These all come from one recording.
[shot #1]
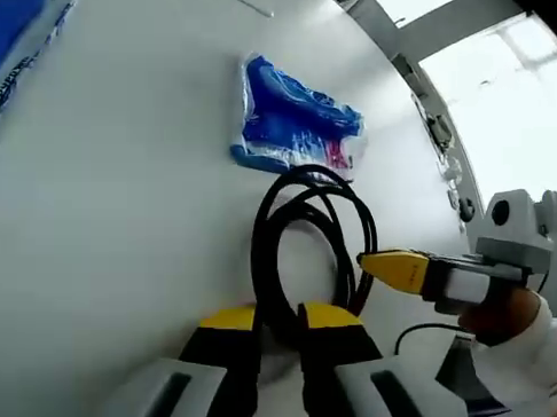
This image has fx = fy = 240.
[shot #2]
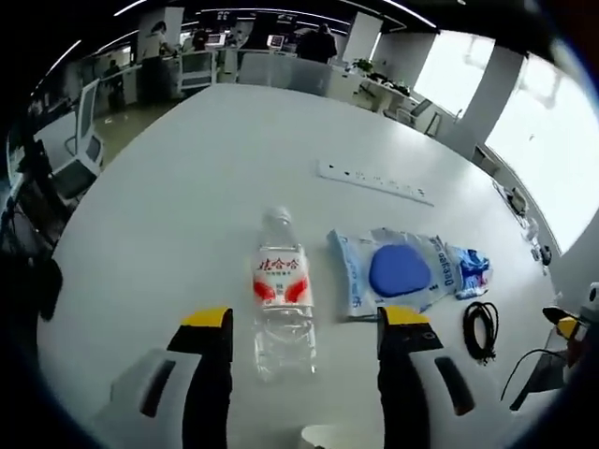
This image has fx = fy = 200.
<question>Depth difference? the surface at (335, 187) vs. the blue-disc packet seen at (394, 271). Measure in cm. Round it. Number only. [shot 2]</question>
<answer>10</answer>
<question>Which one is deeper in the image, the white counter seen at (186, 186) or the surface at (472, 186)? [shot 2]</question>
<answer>surface at (472, 186)</answer>
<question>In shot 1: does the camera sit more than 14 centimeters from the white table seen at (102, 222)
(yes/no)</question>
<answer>no</answer>
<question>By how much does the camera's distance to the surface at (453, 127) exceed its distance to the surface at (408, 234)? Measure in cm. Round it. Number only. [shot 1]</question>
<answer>135</answer>
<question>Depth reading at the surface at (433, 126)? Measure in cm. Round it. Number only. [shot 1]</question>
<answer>106</answer>
